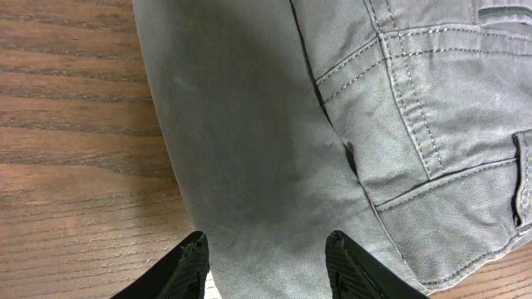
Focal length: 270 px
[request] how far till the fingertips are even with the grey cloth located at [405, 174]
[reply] 1.3in.
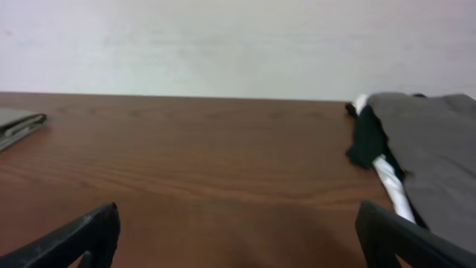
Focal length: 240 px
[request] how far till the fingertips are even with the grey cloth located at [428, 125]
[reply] 11.1in.
